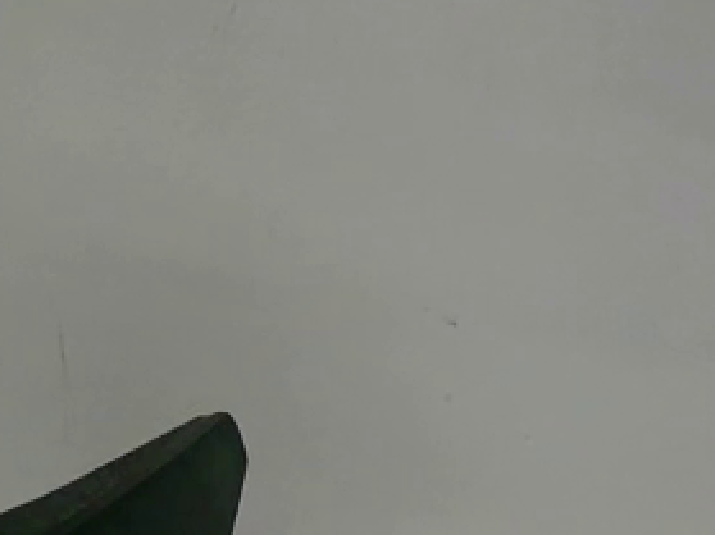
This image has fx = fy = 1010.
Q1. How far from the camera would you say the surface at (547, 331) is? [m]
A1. About 0.418 meters

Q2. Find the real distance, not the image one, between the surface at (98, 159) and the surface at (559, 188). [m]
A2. About 0.195 meters

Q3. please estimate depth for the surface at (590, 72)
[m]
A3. About 0.477 meters

